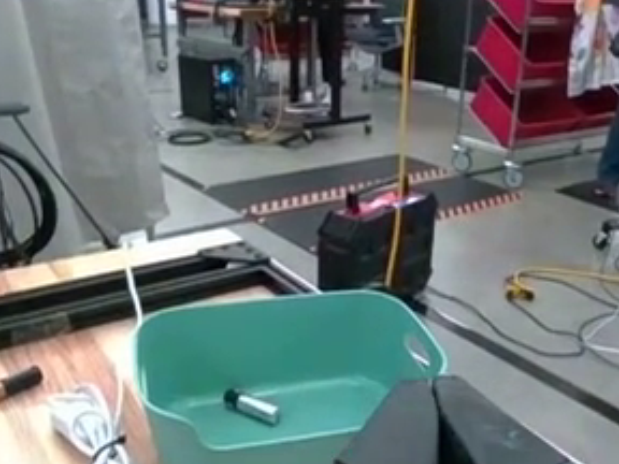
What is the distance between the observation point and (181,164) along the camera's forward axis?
173.18 inches

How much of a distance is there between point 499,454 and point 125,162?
2570 mm

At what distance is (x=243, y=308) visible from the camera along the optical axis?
54.7 cm

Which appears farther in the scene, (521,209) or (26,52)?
(521,209)

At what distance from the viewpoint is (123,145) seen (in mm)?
2517

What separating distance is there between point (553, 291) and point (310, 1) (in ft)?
9.67

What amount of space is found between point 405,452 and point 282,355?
0.49m

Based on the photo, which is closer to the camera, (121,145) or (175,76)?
(121,145)

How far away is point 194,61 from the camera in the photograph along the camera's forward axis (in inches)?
209.85

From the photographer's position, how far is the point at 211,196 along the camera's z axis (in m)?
3.82

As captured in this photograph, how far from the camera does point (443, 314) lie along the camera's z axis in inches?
102.78

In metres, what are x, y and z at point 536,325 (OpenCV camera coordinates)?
(0.846, 0.349, 2.521)

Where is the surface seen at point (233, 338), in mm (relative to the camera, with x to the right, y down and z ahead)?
(-59, 84, 548)

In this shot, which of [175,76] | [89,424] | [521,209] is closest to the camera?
[89,424]

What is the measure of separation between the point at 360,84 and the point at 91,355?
5796 mm

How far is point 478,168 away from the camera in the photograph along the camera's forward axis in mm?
4390

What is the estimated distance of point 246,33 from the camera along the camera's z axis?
5217 mm

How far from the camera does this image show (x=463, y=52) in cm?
461.0

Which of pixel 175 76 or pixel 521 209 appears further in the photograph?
pixel 175 76

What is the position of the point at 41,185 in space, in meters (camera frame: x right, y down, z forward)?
(-0.520, -0.087, 1.409)

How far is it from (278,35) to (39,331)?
4922 mm

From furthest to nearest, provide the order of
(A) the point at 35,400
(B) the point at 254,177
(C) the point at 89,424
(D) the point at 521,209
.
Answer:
(B) the point at 254,177, (D) the point at 521,209, (A) the point at 35,400, (C) the point at 89,424

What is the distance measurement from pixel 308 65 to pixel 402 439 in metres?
5.46
